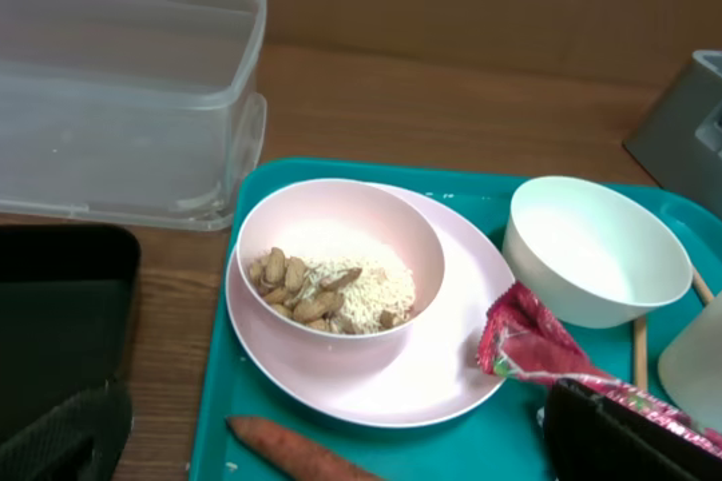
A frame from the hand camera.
1. Which way, left or right, would the wooden chopstick at (x=639, y=326) travel in the picture if someone kicked it straight away from the carrot at (x=272, y=434)?
right
2. If the wooden chopstick at (x=639, y=326) drifted to the left in the image and the carrot at (x=272, y=434) didn't move, would the two get closer horizontally?
yes
